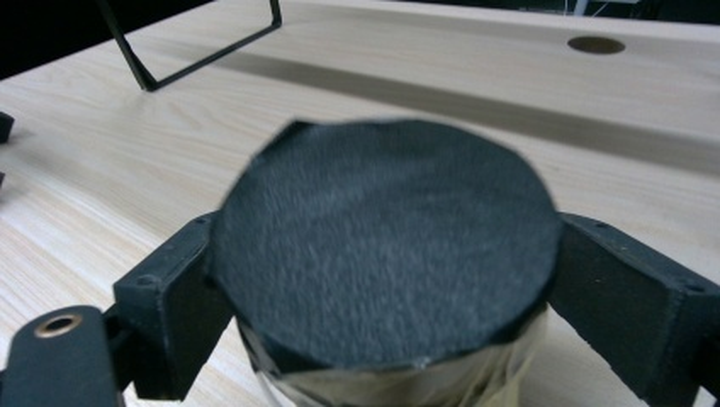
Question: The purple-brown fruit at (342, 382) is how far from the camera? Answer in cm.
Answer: not in frame

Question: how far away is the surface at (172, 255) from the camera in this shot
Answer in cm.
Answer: about 7.2 cm

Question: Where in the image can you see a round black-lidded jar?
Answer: (382, 246)

